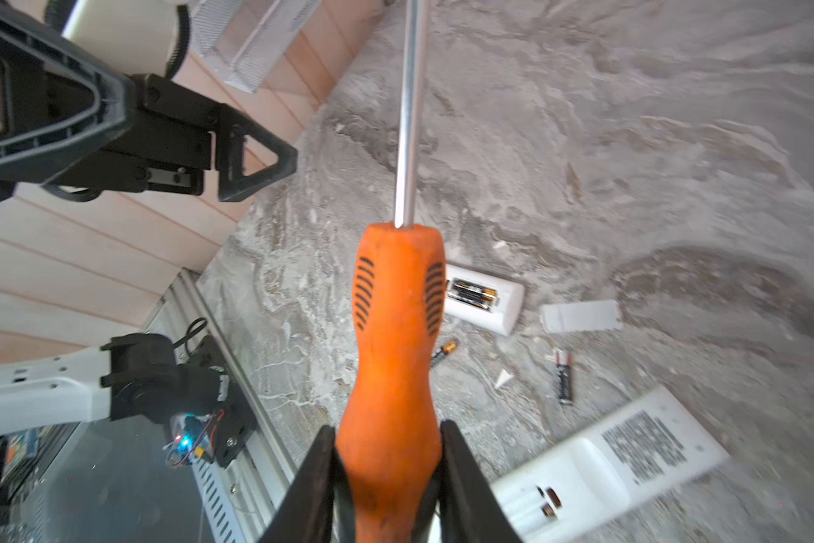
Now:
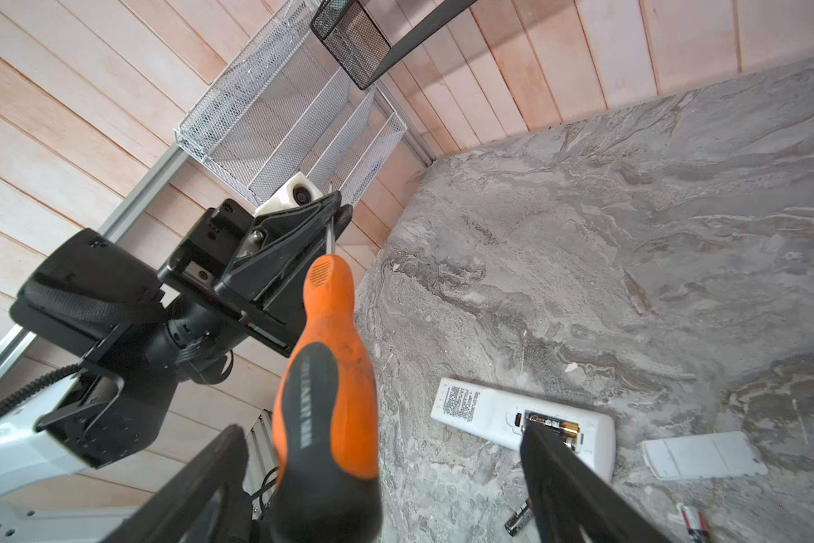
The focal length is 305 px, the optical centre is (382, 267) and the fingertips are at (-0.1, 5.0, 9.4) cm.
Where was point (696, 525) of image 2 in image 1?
[563, 362]
